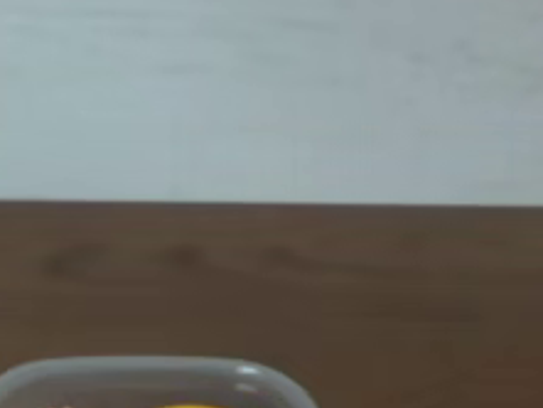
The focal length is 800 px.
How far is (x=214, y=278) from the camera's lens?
0.573 m

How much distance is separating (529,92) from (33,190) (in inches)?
16.07

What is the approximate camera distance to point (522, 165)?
71.6 centimetres

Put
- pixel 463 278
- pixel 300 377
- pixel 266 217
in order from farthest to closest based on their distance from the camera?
pixel 266 217, pixel 463 278, pixel 300 377

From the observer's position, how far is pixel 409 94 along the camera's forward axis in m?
0.659

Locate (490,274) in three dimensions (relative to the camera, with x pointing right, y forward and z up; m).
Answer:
(0.161, 0.626, -0.053)

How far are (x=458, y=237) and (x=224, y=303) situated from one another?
8.69 inches

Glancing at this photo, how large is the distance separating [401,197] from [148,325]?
0.281 m

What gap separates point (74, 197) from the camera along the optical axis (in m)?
0.635

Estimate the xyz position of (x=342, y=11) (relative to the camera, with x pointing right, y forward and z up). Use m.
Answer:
(0.050, 0.613, 0.143)

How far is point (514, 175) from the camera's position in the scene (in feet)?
2.358

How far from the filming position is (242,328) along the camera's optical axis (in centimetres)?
52.6

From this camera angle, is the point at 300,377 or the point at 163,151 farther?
the point at 163,151

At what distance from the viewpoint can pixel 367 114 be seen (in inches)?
25.94

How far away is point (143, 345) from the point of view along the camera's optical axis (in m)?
0.496

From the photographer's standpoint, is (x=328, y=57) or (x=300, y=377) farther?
(x=328, y=57)

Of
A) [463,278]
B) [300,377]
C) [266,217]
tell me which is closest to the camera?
[300,377]

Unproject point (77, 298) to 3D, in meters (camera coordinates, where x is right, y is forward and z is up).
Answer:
(-0.133, 0.530, -0.065)

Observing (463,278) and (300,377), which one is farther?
(463,278)

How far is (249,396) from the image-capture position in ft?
1.257

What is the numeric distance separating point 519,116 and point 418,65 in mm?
104

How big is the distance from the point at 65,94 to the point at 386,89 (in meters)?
0.252

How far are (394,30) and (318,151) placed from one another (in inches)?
4.31
